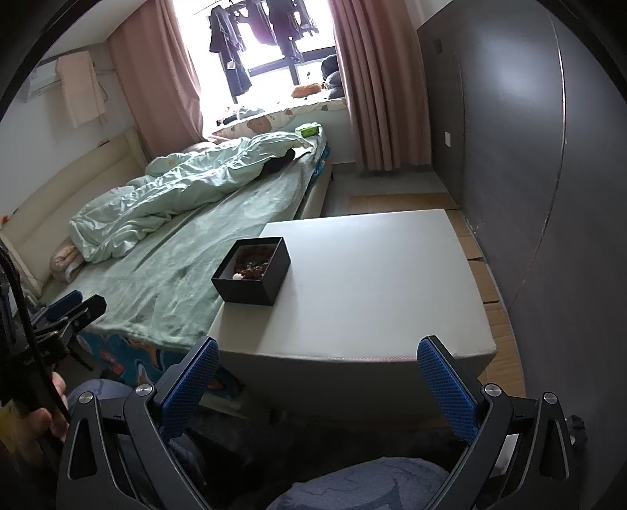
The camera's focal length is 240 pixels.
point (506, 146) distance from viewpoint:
562 millimeters
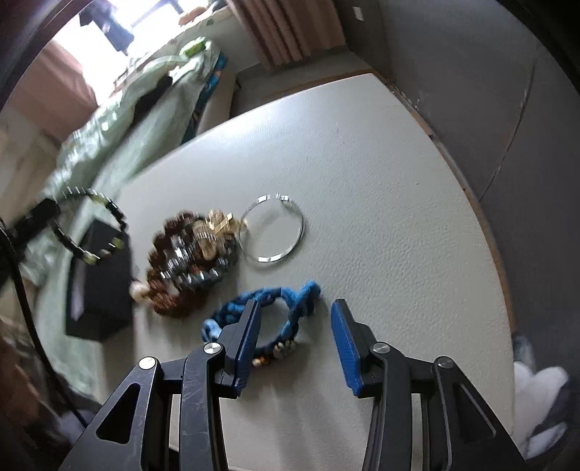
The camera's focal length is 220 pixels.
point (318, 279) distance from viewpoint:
134 millimeters
